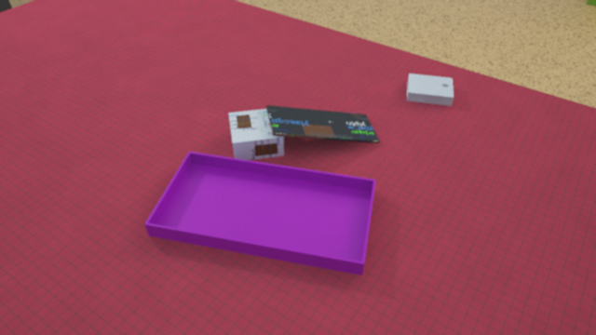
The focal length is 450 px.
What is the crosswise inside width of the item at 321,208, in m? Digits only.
0.135
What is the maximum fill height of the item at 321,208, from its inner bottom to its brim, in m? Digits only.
0.020
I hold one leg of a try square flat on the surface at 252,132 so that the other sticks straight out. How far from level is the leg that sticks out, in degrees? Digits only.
90
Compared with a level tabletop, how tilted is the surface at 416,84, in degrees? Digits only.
0
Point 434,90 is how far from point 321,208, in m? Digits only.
0.331
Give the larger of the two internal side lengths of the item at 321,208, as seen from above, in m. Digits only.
0.264
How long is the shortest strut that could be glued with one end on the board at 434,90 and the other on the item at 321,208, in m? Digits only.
0.236
